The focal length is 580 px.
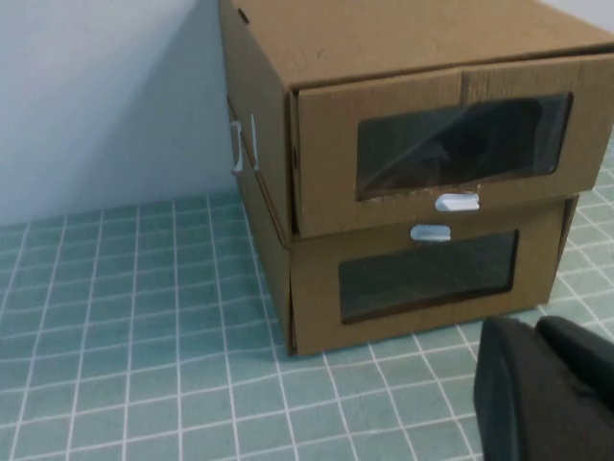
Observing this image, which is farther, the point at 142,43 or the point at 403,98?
the point at 142,43

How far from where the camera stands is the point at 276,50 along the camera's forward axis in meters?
0.47

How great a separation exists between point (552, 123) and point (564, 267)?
26.0cm

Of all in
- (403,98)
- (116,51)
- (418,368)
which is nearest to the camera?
(403,98)

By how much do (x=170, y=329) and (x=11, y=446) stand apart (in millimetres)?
179

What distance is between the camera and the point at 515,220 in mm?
543

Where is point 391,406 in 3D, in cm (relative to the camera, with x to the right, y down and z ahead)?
(7.6, 15.4, 53.1)

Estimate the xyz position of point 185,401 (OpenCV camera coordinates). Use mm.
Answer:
(-114, 153, 545)

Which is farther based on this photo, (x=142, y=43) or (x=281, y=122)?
(x=142, y=43)

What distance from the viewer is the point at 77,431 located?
1.720 ft

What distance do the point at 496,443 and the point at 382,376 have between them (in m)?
0.47

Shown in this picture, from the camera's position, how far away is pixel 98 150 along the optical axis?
78.8 cm

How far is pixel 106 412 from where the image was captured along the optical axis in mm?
540

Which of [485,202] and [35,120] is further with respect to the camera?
[35,120]

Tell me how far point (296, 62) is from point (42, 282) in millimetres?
436

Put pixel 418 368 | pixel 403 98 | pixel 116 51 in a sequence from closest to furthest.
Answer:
pixel 403 98
pixel 418 368
pixel 116 51

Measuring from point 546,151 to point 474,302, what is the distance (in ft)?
0.58

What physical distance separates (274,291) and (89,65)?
375mm

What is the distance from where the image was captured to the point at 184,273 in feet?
2.30

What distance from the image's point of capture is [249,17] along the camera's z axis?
1.829 ft

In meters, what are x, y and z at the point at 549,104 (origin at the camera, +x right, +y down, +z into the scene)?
(0.189, -0.104, 0.462)

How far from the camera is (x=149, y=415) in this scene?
0.54 metres

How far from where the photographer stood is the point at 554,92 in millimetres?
456
